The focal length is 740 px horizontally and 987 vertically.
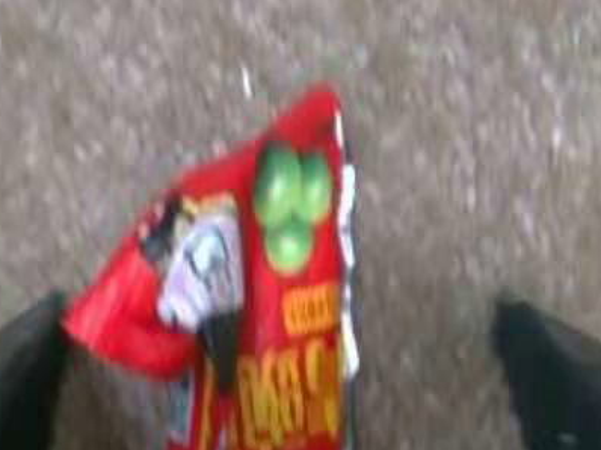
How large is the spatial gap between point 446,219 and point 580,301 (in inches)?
1.01

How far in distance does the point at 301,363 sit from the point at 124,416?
0.114 ft

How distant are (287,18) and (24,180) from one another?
0.05 m

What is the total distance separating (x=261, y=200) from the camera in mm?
115

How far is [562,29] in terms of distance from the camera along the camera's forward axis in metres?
0.14

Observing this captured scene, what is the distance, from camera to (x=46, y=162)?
132mm

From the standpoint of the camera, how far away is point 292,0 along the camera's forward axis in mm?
138

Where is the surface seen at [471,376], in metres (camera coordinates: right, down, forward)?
(0.030, 0.020, 0.130)

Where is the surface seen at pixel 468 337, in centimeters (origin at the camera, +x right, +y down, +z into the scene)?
(2.9, 1.5, 13.1)

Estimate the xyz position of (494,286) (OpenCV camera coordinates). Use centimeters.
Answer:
(3.4, 0.8, 13.2)

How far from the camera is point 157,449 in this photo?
126 mm

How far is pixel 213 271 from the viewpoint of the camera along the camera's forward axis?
11.3 cm

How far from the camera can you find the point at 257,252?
0.12 meters

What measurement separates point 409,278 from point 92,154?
59 mm

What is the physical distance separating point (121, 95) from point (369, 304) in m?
0.05

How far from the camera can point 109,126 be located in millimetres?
134

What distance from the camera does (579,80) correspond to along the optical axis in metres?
0.14
